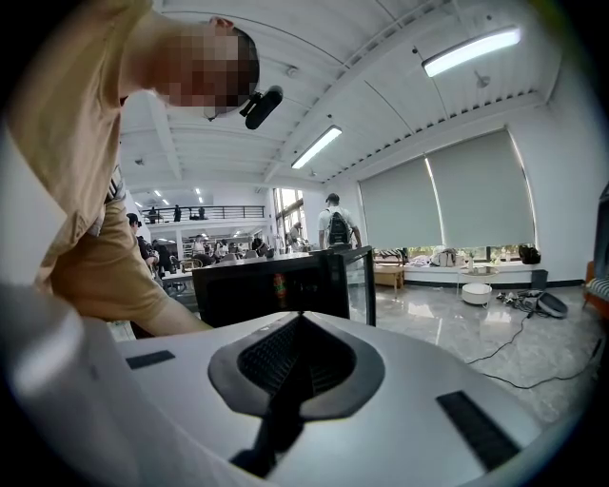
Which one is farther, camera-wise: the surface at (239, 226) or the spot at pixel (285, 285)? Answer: surface at (239, 226)
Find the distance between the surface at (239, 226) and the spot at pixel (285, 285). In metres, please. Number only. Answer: 4.45
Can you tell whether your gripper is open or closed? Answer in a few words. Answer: Can't tell for certain from this view
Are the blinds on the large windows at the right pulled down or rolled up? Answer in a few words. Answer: Mostly pulled down
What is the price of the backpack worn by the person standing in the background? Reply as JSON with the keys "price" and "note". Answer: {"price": null, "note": "The price can't be told from the photo."}
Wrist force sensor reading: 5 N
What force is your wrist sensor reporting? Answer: My wrist force sensor is reporting 5 N.
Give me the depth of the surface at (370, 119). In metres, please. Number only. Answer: 1.77
